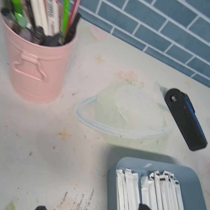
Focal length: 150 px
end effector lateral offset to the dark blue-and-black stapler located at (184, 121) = right by 9.4 in
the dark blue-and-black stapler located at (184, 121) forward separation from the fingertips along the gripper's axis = 10.7 in
